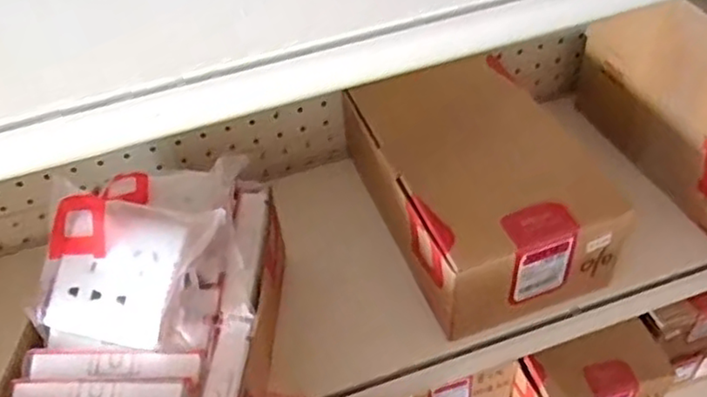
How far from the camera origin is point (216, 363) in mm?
465

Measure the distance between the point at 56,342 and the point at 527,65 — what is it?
545 millimetres

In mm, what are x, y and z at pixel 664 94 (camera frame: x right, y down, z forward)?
(283, -95, 616)

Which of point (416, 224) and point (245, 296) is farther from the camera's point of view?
point (416, 224)

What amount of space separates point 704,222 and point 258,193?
1.348ft

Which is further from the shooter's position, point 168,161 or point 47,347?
point 168,161

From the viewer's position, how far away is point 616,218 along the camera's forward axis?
0.538m

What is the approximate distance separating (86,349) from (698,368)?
0.817 metres

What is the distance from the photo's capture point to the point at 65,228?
493mm

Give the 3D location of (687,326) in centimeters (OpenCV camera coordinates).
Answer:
(40.7, 15.6, 82.6)

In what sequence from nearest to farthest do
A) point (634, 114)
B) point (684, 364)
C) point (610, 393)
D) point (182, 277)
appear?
1. point (182, 277)
2. point (634, 114)
3. point (610, 393)
4. point (684, 364)

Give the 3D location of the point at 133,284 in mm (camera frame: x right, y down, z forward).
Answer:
(-155, 60, 477)

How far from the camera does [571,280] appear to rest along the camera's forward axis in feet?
1.873

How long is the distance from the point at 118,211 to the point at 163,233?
0.037 meters

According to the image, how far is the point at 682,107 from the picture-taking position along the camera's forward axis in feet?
1.975

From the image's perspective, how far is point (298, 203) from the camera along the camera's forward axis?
2.382 feet

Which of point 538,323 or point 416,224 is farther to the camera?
point 538,323

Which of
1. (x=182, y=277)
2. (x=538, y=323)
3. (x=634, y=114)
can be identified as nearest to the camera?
(x=182, y=277)

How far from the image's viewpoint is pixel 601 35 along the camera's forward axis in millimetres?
671

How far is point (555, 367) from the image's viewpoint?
78.3 centimetres

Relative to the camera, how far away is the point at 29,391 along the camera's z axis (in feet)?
1.514

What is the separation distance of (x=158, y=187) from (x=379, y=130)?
0.707 feet

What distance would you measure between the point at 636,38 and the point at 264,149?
0.375 meters
